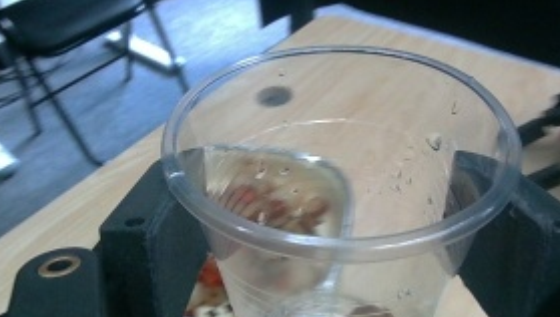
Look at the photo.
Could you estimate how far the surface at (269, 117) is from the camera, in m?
Approximately 0.12 m.
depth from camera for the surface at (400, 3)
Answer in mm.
Maybe 1514 mm.
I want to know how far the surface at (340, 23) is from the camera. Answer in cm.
Its depth is about 73 cm.
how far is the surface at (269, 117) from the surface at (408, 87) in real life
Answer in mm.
Somewhere around 38 mm.
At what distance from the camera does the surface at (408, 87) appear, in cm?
About 11 cm.
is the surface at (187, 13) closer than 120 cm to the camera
no
